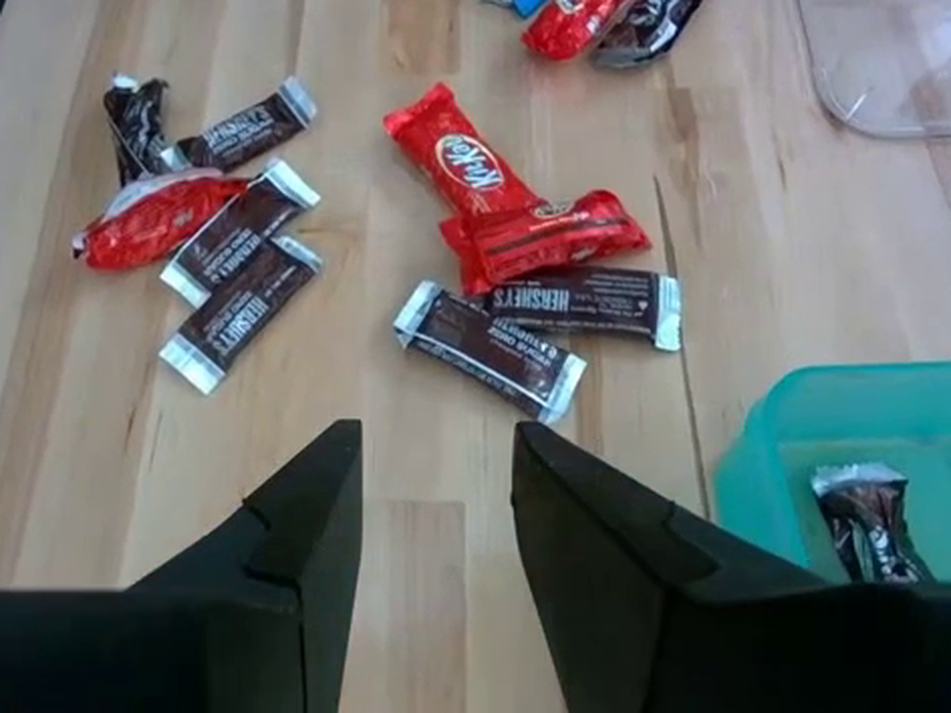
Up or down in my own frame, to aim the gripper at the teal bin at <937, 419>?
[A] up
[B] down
[B]
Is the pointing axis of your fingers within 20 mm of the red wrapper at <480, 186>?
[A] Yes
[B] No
[B]
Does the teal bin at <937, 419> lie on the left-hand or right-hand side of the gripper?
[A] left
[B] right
[B]
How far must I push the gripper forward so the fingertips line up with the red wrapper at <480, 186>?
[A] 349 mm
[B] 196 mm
[B]
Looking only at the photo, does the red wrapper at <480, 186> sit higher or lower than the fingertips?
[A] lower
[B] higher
[B]
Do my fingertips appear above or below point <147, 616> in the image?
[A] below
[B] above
[B]
